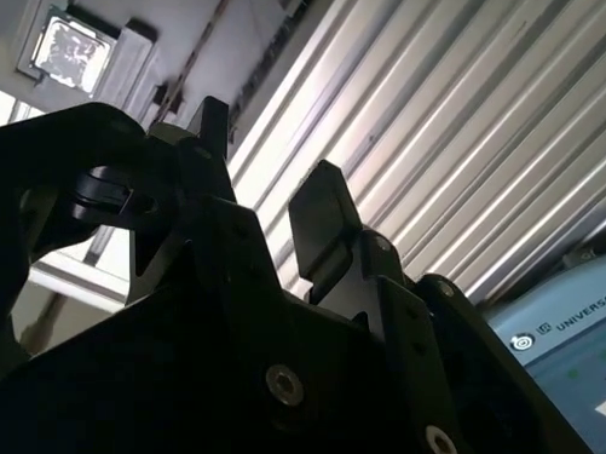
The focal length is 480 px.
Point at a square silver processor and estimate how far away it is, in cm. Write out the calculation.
Pixel: (71, 52)
Edge pixels: (41, 36), (106, 69)
Span in the image = √((106 − 41)² + (69 − 36)²) = 73 px
Real span ≈ 3.7 cm
Distance = focal length × real span ÷ span in the image = 480 × 3.7 ÷ 73 = 24.3 cm
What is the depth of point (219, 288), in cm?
7.5
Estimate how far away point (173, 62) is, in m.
0.266
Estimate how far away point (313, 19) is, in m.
0.257
